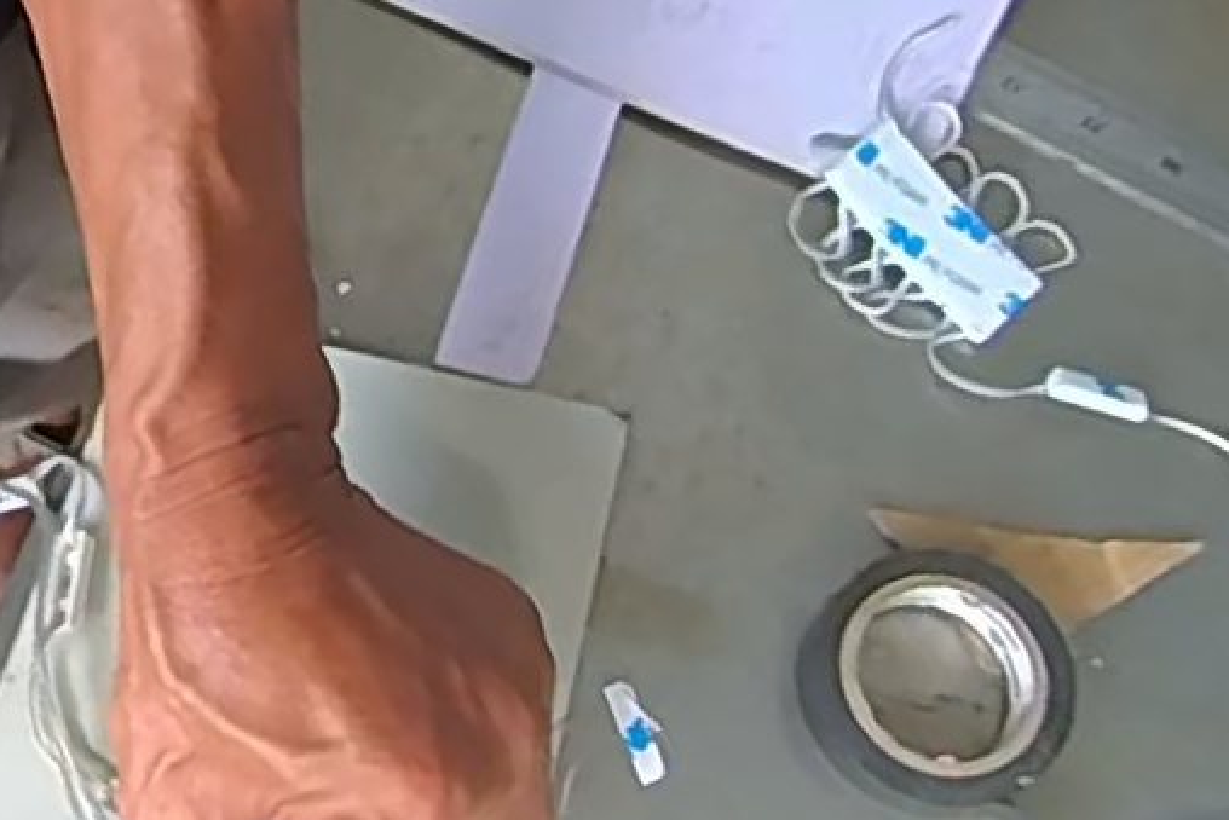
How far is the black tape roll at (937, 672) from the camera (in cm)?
37.3
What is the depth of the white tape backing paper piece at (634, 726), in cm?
37.9
